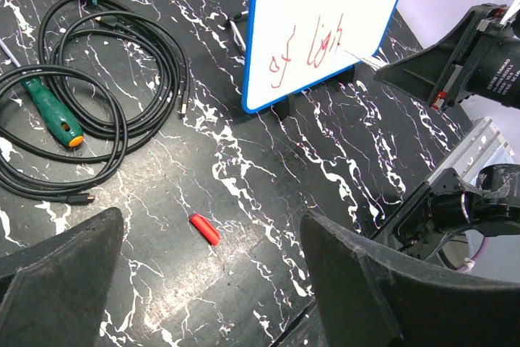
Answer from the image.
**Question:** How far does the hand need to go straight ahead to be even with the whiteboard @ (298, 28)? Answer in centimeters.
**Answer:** 28.3 cm.

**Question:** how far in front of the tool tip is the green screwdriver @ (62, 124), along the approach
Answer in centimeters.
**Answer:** 16.2 cm.

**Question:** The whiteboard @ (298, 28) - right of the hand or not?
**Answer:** Yep.

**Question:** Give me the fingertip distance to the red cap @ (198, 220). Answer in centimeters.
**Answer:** 21.5 cm.

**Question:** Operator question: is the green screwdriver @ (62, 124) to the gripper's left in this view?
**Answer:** Yep.

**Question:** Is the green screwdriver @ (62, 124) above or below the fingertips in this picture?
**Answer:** Above.

